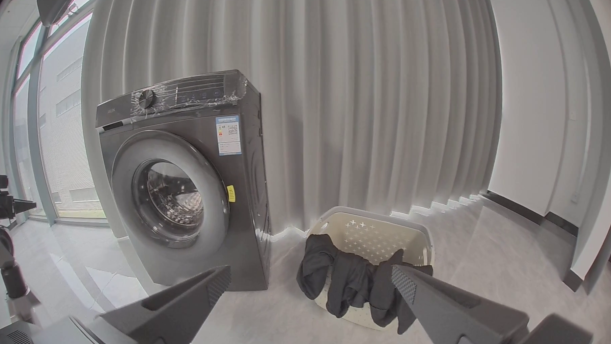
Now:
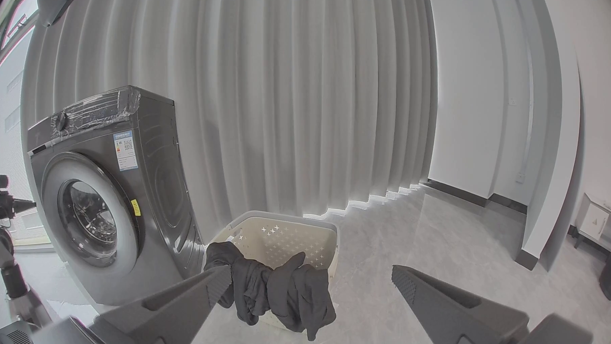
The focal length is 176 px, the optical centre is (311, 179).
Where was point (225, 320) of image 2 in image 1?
[297, 311]
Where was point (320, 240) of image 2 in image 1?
[404, 240]
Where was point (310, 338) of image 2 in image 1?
[399, 332]
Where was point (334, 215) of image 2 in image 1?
[397, 219]
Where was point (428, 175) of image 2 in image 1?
[488, 187]
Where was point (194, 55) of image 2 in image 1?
[278, 51]
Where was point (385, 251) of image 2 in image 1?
[449, 259]
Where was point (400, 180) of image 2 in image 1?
[462, 189]
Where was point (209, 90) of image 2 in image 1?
[294, 86]
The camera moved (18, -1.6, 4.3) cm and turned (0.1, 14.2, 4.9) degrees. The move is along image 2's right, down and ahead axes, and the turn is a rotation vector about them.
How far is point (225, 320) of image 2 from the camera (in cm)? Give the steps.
Match in image 1: (297, 311)
Lens distortion: too large to triangulate
Depth by eye ≈ 52.6 cm
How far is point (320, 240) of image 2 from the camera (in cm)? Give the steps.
Match in image 1: (404, 240)
Lens distortion: too large to triangulate
Depth by eye ≈ 61.9 cm
